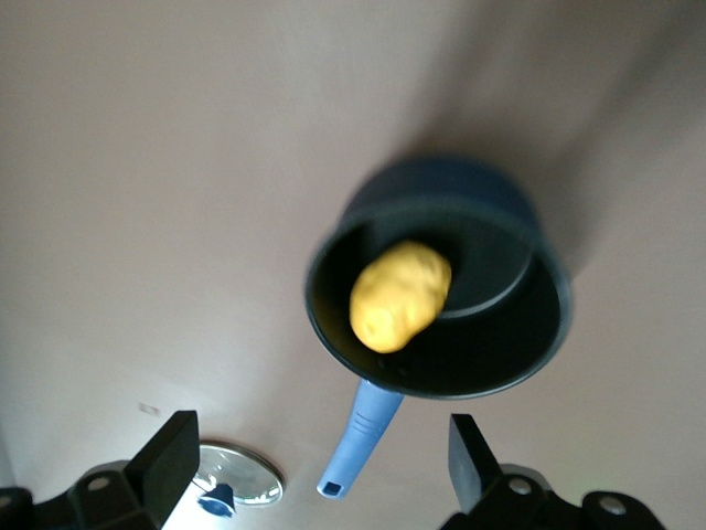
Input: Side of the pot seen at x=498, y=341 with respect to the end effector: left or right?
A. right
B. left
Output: A.
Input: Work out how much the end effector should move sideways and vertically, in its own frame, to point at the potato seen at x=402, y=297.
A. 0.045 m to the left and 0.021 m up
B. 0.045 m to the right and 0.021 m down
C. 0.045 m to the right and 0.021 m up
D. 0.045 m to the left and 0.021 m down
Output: C.
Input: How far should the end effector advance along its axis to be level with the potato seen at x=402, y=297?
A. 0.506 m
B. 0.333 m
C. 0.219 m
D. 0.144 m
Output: D.
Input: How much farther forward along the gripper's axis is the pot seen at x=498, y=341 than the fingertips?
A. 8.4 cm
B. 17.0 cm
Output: B.
